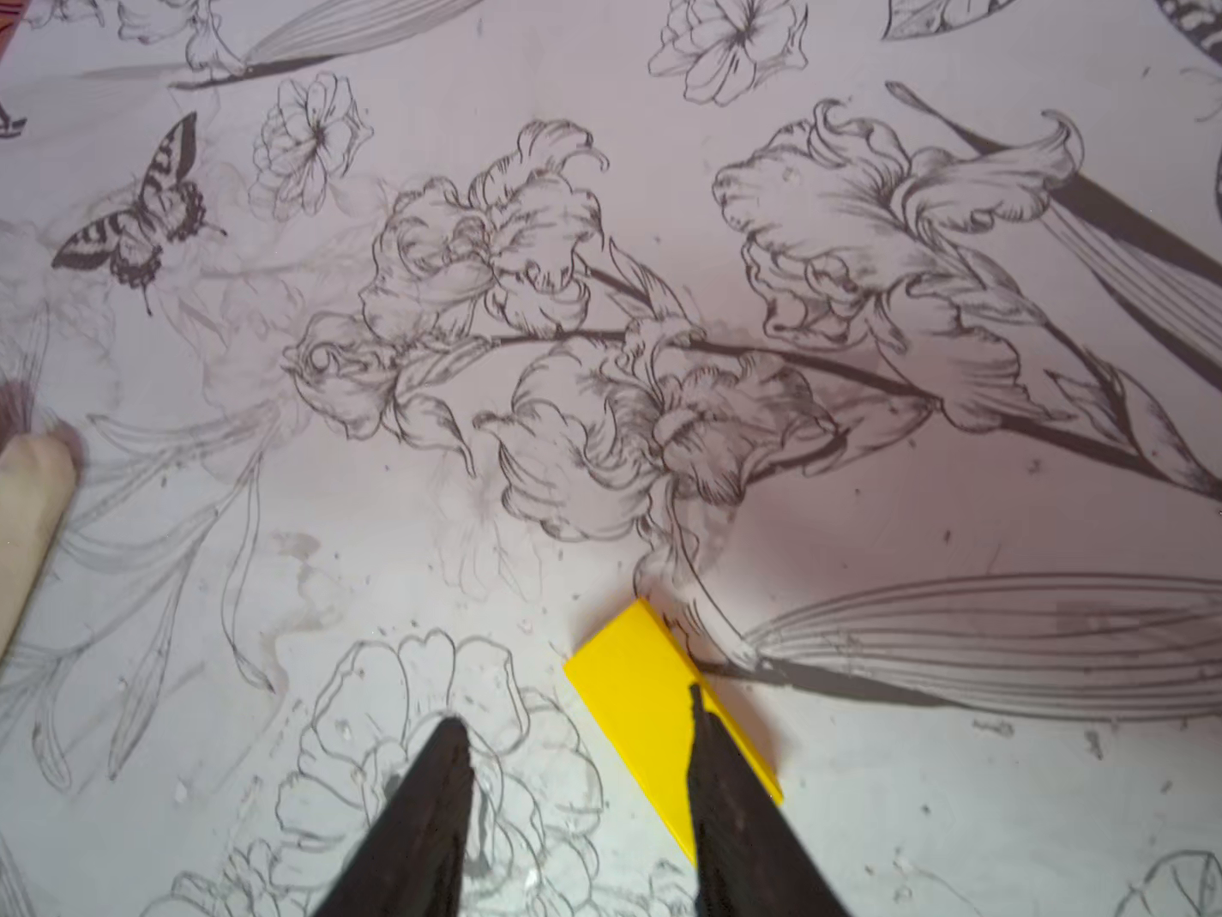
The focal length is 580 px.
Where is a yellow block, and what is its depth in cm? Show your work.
Location: (632, 675)
Edges: (625, 762), (715, 697)
Size in pixels = sqrt((715 - 625)^2 + (762 - 697)^2) = 111 px
Actual size: about 3.0 cm
Distance = focal length * actual size / size in pixels = 580 * 3.0 / 111 = 15.7 cm
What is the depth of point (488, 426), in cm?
20.5
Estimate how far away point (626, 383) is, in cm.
19.7
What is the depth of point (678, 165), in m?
0.21
